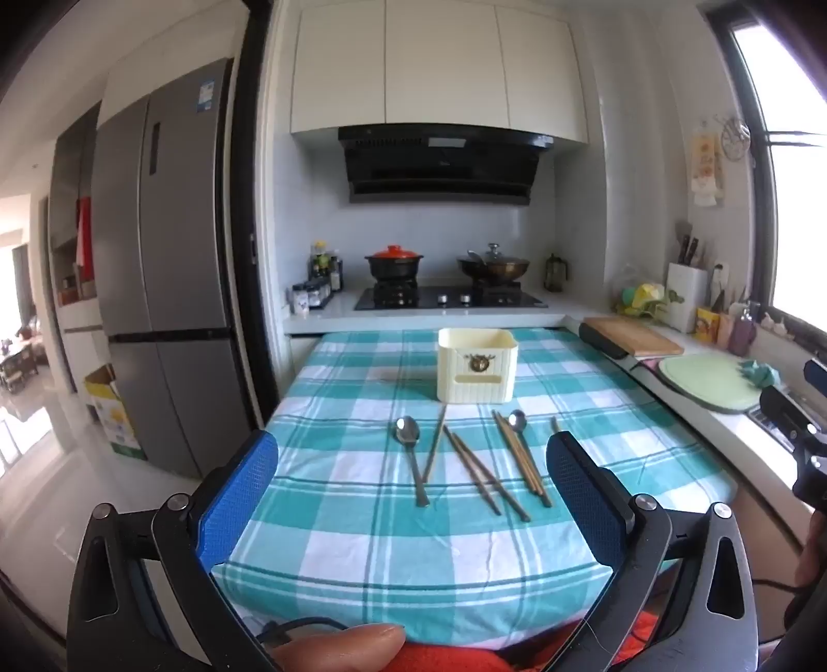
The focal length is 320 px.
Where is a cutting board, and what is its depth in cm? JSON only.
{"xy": [641, 341], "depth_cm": 74.1}
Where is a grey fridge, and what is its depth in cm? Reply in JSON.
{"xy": [159, 248], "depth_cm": 89.8}
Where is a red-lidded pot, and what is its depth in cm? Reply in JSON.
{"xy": [392, 264], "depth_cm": 125.7}
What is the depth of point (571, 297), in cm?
136.9
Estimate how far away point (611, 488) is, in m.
0.071
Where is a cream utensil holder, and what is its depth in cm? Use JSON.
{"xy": [475, 360], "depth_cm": 61.8}
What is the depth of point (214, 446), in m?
1.186
